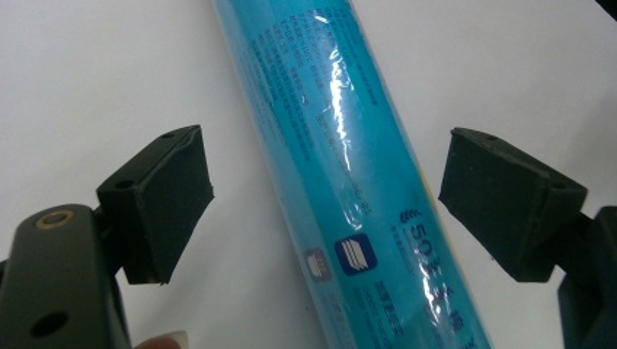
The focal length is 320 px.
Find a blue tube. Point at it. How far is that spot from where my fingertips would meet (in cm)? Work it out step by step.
Where the fingertips would meet: pixel (322, 161), depth ≈ 10.8 cm
Blue tube: pixel (342, 166), depth ≈ 10.5 cm
Forward = object depth - fingertip depth = 10.5 - 10.8 = -0.3 cm
Right of the fingertips ≈ 0.7 cm
Down from the fingertips ≈ 0.2 cm
Distance = sqrt(forward^2 + right^2 + down^2) = sqrt((-0.3)^2 + 0.7^2 + 0.2^2) = 0.8 cm
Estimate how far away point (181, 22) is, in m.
0.16
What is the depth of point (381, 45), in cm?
18.9
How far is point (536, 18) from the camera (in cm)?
22.9
